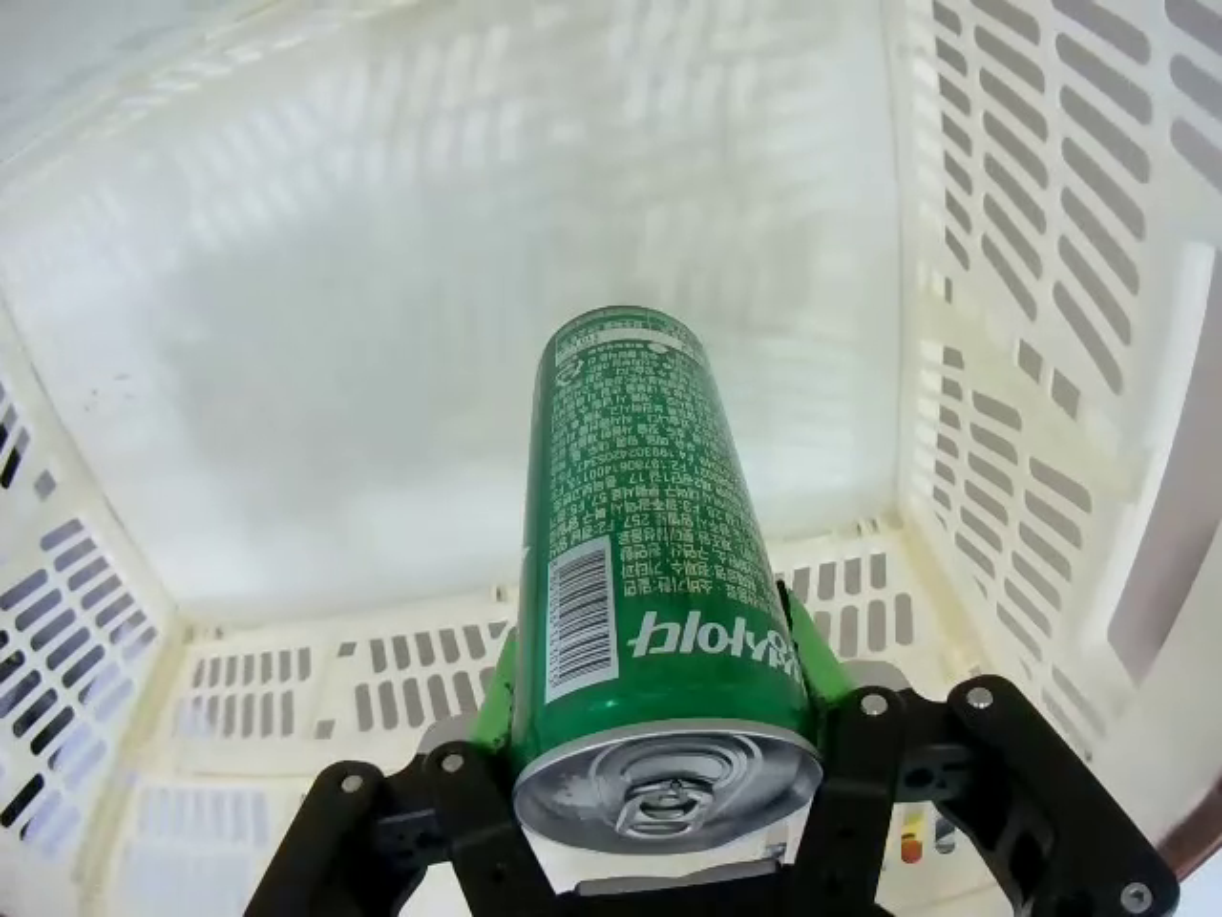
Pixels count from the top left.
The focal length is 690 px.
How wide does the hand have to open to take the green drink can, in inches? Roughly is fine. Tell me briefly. Looks like 2 inches.
